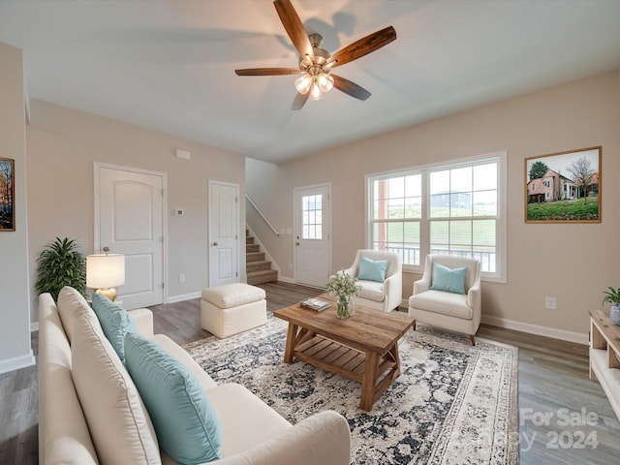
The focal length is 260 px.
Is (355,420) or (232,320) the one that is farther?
(232,320)

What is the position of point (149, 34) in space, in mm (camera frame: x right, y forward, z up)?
(-1239, 2035, 1531)

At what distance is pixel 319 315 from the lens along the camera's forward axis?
7.63 ft

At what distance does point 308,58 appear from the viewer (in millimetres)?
1885

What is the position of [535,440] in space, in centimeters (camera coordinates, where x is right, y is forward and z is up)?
(131, 154, -121)

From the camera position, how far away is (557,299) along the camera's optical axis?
284cm

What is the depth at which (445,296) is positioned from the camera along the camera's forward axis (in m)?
2.90

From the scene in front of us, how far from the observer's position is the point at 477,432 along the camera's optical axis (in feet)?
5.16

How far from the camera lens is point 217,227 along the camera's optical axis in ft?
15.8

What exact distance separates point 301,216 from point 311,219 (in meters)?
0.28

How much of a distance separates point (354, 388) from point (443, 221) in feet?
8.56

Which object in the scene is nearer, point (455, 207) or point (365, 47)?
point (365, 47)

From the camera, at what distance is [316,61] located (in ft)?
6.28

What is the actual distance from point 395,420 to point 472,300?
1.56 m

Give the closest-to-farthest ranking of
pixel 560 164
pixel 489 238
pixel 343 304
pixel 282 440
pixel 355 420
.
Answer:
pixel 282 440
pixel 355 420
pixel 343 304
pixel 560 164
pixel 489 238

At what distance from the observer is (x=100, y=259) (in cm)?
213

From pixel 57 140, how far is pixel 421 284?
4.78 metres

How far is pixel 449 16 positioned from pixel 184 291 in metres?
4.67

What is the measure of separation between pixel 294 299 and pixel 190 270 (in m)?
1.83

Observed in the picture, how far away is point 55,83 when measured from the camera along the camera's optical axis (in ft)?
8.96

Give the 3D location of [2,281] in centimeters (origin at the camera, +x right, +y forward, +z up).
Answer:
(-259, 222, -41)

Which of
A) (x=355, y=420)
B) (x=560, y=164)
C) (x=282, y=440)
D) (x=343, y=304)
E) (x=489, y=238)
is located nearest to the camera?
(x=282, y=440)
